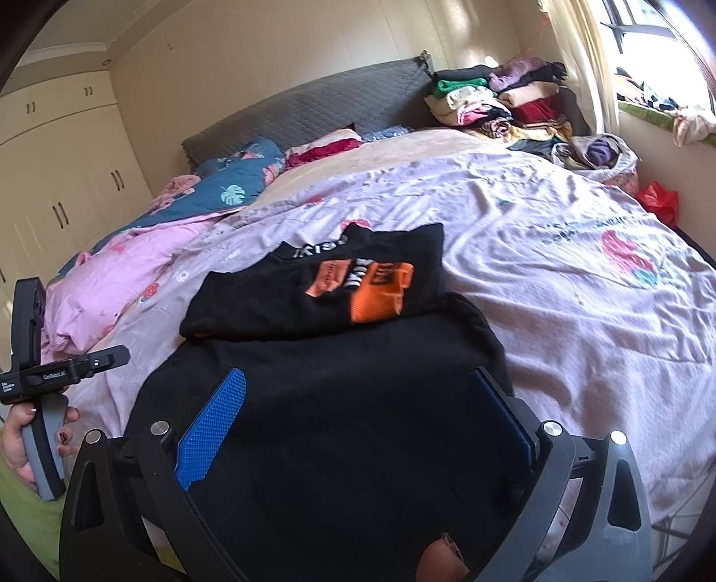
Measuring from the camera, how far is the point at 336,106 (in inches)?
66.75

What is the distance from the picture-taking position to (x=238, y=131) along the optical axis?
178.8 cm

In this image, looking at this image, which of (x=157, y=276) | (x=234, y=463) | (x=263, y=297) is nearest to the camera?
(x=234, y=463)

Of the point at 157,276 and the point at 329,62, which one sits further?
the point at 329,62

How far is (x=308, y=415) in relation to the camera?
0.199 metres

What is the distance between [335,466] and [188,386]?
20.0 centimetres

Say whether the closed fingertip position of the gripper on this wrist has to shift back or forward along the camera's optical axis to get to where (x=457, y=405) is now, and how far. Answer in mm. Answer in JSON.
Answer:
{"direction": "forward", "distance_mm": 41}

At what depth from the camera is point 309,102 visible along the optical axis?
1.691 metres

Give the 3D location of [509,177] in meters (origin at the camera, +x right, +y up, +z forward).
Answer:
(0.350, 0.265, 0.517)

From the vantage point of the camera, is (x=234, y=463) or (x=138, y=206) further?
(x=138, y=206)

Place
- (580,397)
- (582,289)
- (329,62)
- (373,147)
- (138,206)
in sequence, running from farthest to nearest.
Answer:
(138,206) → (329,62) → (373,147) → (582,289) → (580,397)

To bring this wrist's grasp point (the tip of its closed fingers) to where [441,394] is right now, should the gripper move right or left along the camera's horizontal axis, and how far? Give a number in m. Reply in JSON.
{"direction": "right", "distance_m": 0.060}

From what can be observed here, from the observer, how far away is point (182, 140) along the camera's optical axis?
1.911 metres

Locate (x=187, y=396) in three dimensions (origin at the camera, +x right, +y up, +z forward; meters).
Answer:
(-0.184, -0.112, 0.244)

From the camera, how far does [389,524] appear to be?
126mm

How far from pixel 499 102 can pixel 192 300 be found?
5.937 feet

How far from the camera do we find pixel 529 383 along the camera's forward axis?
168mm

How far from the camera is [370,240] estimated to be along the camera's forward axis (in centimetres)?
41.4

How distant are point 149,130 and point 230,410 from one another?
10.216ft

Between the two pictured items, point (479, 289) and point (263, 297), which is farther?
point (263, 297)

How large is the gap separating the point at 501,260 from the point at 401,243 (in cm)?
13.5

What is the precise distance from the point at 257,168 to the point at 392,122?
1.121m

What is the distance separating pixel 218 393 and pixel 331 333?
188 millimetres

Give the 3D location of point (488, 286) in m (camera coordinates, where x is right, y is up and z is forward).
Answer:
(0.136, 0.008, 0.259)

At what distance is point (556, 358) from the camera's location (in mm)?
164

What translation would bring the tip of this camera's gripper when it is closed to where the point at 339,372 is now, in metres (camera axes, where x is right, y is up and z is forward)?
(-0.015, -0.028, 0.090)

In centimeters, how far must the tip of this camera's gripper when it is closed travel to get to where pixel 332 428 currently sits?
9.0
